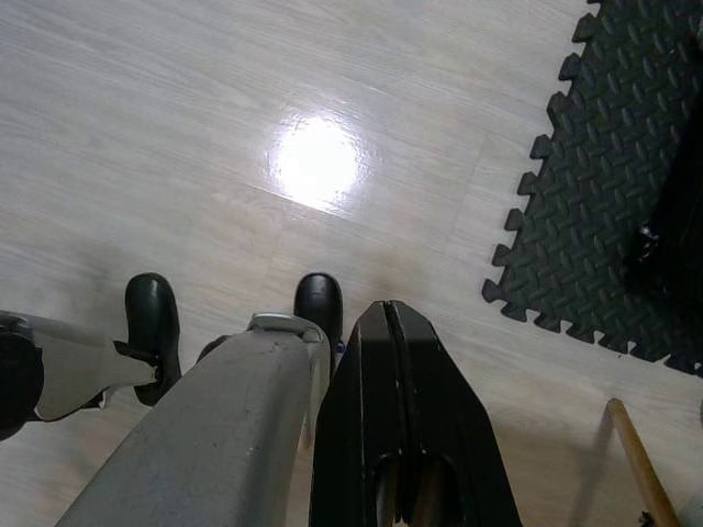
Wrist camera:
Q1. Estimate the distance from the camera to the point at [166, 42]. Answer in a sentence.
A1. The distance between the lens and the point at [166, 42] is 64.7 cm.

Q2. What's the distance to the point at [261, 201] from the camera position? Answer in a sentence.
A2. As far as I can tell, the point at [261, 201] is 66.4 cm from the camera.

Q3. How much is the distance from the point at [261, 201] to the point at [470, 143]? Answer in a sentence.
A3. The 3D distance between the point at [261, 201] and the point at [470, 143] comes to 32.3 cm.

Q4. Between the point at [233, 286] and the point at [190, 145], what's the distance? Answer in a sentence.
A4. The straight-line distance between the point at [233, 286] and the point at [190, 145] is 21.8 cm.

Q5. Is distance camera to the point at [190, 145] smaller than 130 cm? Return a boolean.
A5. True

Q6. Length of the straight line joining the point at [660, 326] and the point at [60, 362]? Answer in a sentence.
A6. The straight-line distance between the point at [660, 326] and the point at [60, 362] is 79.2 cm.

